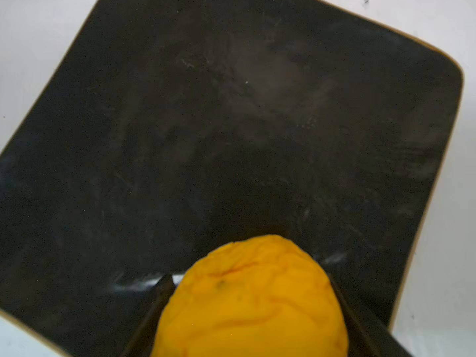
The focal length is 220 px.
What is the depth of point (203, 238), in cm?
11.3
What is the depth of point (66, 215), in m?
0.113
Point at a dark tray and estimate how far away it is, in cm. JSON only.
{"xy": [218, 121], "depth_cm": 12.4}
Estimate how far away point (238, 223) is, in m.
0.114
